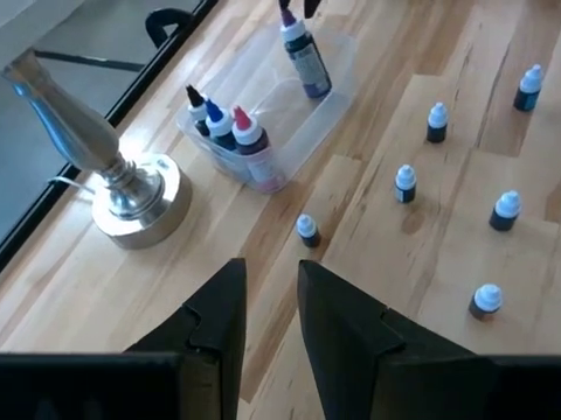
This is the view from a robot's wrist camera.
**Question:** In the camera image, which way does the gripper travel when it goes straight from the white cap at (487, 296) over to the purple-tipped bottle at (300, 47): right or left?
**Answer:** Left.

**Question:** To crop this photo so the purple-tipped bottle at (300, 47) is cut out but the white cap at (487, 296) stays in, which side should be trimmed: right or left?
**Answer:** Left.

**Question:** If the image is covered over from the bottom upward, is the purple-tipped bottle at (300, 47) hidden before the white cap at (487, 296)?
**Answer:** No.

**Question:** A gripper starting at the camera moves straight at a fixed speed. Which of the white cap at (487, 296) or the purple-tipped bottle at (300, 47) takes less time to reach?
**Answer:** The white cap.

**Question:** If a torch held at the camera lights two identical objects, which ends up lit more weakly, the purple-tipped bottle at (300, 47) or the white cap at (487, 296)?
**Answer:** The purple-tipped bottle.

